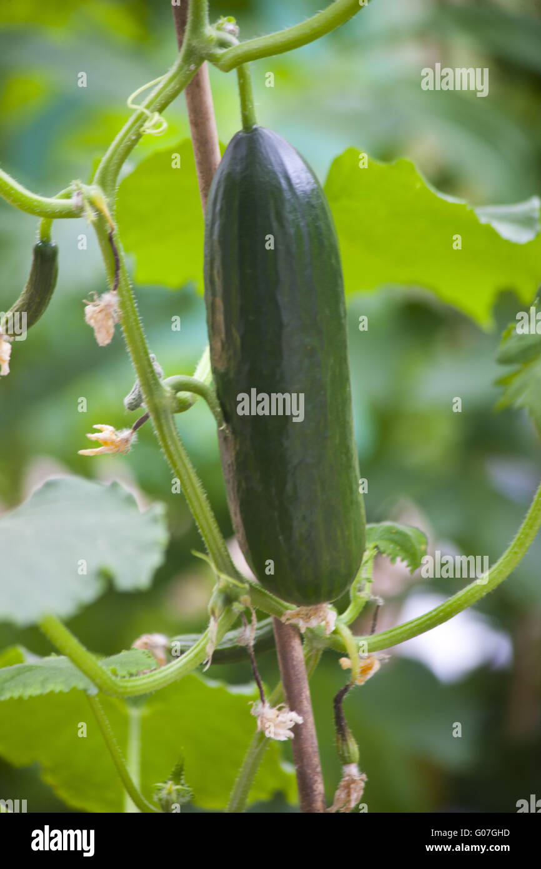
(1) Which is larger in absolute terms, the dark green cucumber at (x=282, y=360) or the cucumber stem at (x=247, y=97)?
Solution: The dark green cucumber.
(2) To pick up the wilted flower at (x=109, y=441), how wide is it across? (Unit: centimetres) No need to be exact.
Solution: 1 centimeter.
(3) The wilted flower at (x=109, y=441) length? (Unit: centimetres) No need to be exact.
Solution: 2 centimeters.
